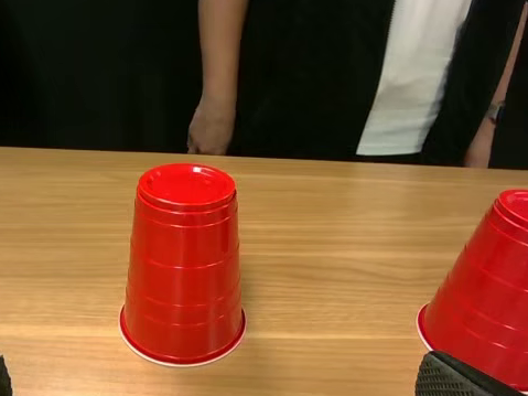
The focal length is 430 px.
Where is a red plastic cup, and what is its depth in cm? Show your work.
Location: (182, 319)
Opposite edges: (182, 164), (182, 365)
Apparent size = 365 − 164 = 201 px
Real size ≈ 13.5 cm
Depth = focal length × real size / apparent size = 430 × 13.5 / 201 = 28.9 cm
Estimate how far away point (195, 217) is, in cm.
25.1
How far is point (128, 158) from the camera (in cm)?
58.9
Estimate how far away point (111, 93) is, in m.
0.654
